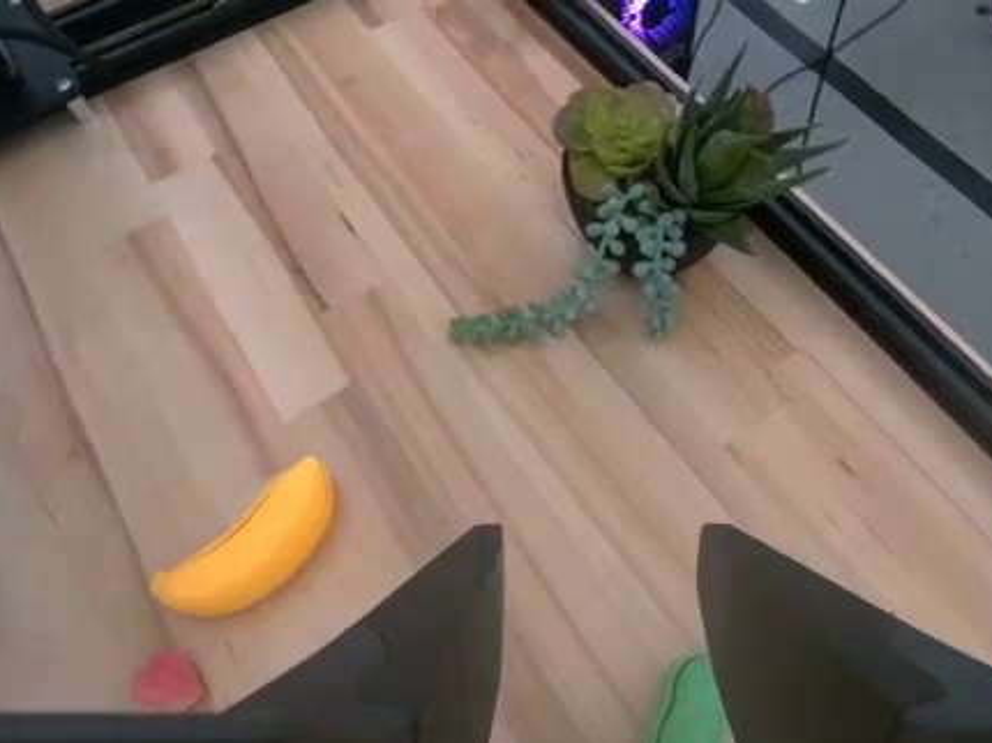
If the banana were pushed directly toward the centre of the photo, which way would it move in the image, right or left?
right
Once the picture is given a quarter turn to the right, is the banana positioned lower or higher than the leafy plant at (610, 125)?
higher
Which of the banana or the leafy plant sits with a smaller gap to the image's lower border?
the banana
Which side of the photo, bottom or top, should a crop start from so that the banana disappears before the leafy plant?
bottom
